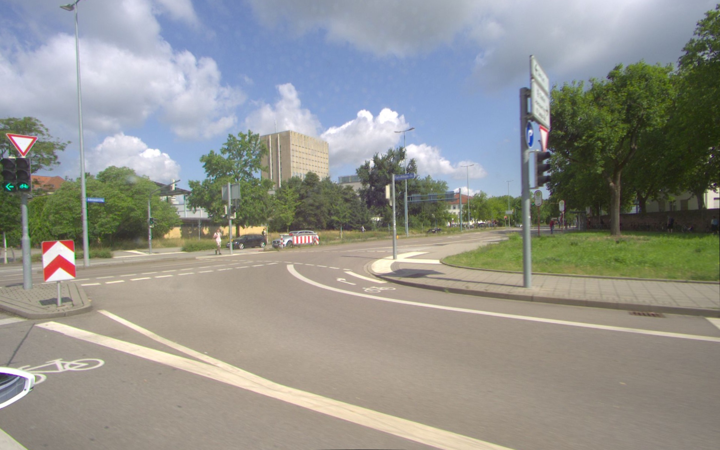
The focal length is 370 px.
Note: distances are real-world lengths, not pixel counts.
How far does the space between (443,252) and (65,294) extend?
14.5m

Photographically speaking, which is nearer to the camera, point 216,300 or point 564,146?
point 216,300

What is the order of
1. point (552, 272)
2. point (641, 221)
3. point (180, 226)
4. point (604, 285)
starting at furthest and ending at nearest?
point (180, 226)
point (641, 221)
point (552, 272)
point (604, 285)

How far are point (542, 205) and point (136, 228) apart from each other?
149ft

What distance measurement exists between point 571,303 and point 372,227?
225 feet

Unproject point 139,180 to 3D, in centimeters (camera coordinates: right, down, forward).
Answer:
(-2205, -495, 3670)

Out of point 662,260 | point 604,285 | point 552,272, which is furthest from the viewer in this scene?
point 662,260

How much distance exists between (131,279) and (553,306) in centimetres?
1160

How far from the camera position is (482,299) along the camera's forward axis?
830 cm

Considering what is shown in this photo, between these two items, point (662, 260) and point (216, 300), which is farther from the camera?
point (662, 260)

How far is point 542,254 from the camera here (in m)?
14.5

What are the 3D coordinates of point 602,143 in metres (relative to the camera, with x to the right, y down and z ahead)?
(14.04, -4.95, 21.40)

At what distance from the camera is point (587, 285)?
897 cm

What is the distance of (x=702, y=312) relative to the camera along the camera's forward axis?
6507 millimetres

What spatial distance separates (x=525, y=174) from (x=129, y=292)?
10.2 metres

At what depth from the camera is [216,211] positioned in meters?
52.9

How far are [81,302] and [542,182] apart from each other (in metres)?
10.3

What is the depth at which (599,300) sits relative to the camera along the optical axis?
7435 millimetres

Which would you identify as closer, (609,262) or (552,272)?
(552,272)

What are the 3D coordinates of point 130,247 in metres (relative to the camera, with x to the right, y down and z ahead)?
(-23.47, 1.51, 37.53)

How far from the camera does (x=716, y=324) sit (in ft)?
19.6

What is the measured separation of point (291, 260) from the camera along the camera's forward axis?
16.2 metres

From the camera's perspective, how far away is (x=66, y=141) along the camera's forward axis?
172 feet
